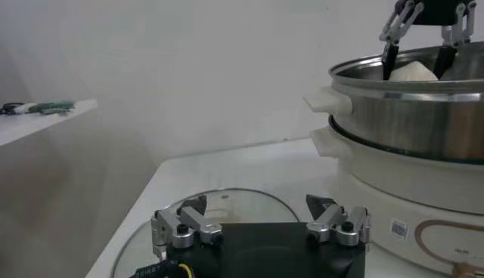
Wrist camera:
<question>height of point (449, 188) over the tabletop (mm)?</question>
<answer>122</answer>
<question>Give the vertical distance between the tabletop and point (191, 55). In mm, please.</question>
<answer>266</answer>
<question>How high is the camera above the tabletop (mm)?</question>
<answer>275</answer>
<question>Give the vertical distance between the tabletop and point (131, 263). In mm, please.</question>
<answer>0</answer>
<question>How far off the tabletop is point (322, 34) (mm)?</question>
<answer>265</answer>
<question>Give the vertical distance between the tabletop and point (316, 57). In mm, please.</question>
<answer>213</answer>
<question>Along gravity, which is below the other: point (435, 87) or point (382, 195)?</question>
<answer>point (382, 195)</answer>
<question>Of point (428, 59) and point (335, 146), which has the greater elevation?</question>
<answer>point (428, 59)</answer>
